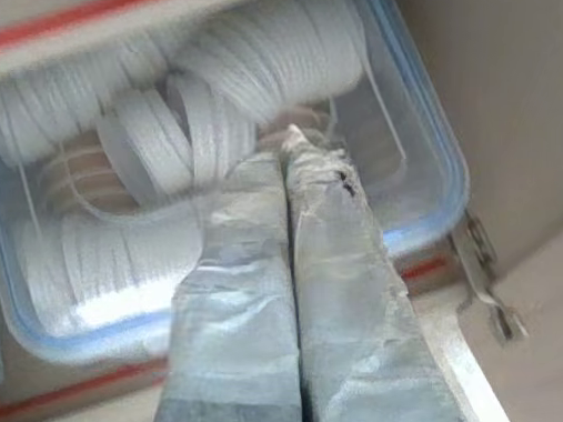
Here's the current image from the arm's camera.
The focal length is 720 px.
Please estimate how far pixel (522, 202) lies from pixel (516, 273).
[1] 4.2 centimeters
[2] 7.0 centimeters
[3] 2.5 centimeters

[2]

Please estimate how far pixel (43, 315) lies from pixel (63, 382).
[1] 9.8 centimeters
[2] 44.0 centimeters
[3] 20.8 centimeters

[3]

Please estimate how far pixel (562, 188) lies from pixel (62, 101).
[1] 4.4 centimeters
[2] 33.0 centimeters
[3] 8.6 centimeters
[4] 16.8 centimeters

[2]

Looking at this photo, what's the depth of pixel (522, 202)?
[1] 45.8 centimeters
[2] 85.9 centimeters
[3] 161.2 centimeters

[1]

